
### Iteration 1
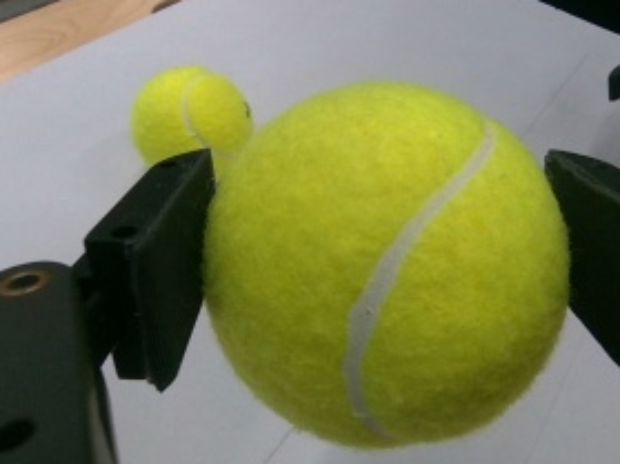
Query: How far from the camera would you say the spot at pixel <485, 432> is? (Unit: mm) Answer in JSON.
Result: {"value_mm": 219}

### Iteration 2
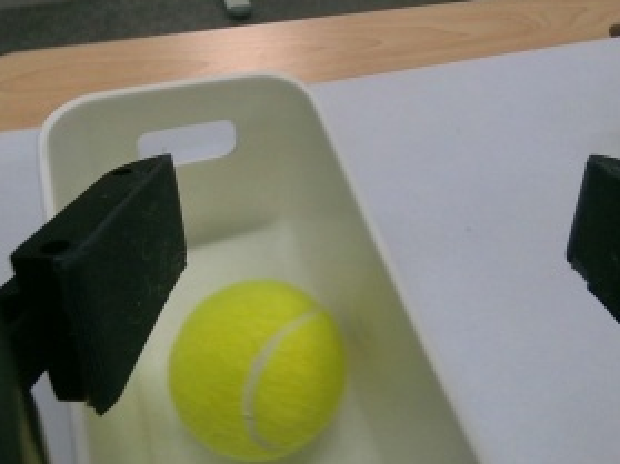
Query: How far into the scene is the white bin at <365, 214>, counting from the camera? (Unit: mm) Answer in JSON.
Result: {"value_mm": 160}
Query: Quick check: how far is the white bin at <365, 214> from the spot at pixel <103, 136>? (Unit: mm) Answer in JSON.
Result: {"value_mm": 110}

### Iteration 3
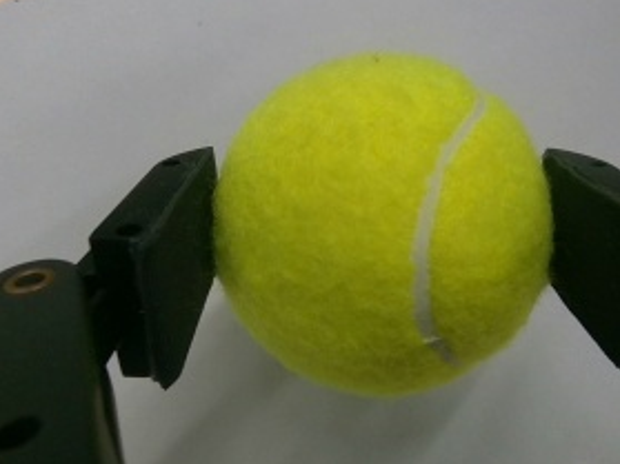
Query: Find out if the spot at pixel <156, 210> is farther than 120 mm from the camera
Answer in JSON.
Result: {"value": false}
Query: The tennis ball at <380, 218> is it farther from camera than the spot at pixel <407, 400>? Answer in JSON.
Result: {"value": false}

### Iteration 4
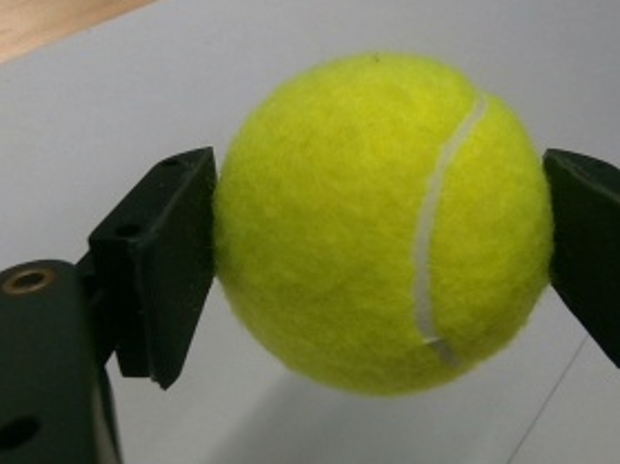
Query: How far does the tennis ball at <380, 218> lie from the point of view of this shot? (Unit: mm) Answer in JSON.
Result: {"value_mm": 80}
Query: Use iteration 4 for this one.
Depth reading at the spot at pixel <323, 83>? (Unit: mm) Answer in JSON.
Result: {"value_mm": 89}
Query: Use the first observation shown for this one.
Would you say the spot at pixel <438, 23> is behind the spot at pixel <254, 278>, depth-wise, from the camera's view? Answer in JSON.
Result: {"value": true}
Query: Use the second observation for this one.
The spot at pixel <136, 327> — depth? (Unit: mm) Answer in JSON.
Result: {"value_mm": 85}
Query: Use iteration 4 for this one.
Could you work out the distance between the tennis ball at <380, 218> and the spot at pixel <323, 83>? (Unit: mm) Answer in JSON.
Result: {"value_mm": 29}
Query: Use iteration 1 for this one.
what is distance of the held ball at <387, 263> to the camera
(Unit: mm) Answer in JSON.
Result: {"value_mm": 73}
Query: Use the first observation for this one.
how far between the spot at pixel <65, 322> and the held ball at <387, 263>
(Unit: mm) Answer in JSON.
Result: {"value_mm": 46}
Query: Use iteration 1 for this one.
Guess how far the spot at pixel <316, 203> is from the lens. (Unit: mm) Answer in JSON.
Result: {"value_mm": 78}
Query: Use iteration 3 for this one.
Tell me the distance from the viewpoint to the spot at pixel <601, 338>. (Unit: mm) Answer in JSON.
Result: {"value_mm": 86}
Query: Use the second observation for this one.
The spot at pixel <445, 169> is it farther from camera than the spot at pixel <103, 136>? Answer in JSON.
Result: {"value": true}
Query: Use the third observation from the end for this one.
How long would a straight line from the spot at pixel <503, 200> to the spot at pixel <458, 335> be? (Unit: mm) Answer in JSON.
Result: {"value_mm": 99}
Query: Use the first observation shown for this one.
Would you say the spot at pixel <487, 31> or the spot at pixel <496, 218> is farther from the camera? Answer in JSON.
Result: {"value": "spot at pixel <487, 31>"}
